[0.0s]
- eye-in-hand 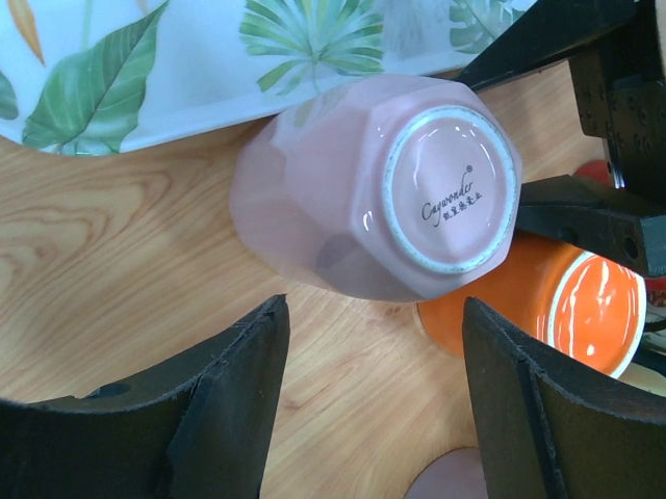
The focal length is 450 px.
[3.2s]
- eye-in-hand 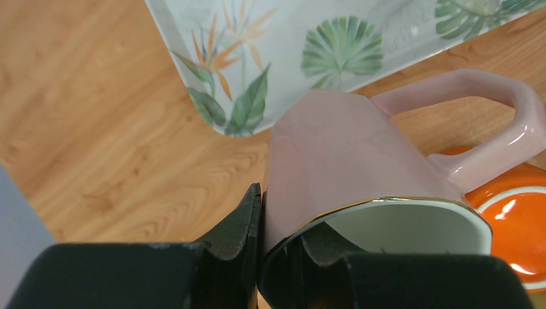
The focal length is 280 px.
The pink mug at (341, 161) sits 0.098 m from the camera.
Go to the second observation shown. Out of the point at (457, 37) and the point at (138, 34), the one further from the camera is the point at (138, 34).
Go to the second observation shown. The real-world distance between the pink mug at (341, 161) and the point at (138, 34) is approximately 0.284 m.
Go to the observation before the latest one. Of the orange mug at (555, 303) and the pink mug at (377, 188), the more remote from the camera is the orange mug.
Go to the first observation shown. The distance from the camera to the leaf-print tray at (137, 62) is 0.189 m.
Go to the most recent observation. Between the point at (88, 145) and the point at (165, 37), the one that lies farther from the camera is the point at (88, 145).
